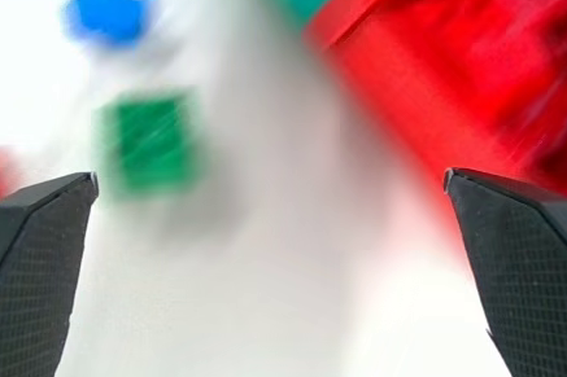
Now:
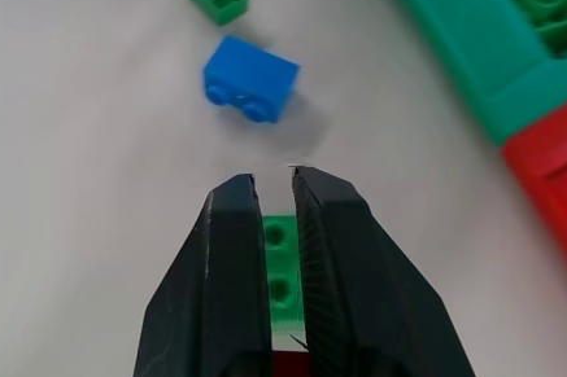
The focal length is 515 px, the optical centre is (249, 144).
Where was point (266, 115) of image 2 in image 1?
[121, 40]
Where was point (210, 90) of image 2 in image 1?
[72, 23]
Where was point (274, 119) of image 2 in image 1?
[128, 42]
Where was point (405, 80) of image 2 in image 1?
[242, 11]
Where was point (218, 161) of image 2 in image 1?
[85, 83]
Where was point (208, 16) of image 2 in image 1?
out of view
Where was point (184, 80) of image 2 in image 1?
[54, 26]
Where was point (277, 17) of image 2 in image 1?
out of view
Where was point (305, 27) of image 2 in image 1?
out of view
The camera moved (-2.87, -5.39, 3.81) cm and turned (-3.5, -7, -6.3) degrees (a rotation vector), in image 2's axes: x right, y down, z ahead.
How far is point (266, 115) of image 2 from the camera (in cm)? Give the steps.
Match in image 1: (121, 40)
Lens distortion: small
With the camera's turn undone = (121, 40) rotated by (3.5, 7, 6.3) degrees = (198, -1)
Disparity in y = -1 - 115 = -116 px
Pixels from centre = -1 - 144 = -145 px
Depth = (focal length · move down - pixels from centre · move ahead) / disparity = (515 · (-5.39) - (-145) · 3.81) / (-116) = (-2775.85 - (-552.45)) / (-116) = -2223.4 / (-116) = 19.2 cm
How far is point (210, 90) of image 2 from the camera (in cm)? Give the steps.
Match in image 1: (72, 23)
Lens distortion: small
With the camera's turn undone = (72, 23) rotated by (3.5, 7, 6.3) degrees = (153, -21)
Disparity in y = -21 - 90 = -111 px
Pixels from centre = -21 - 144 = -165 px
Depth = (focal length · move down - pixels from centre · move ahead) / disparity = (515 · (-5.39) - (-165) · 3.81) / (-111) = (-2775.85 - (-628.65)) / (-111) = -2147.2 / (-111) = 19.3 cm
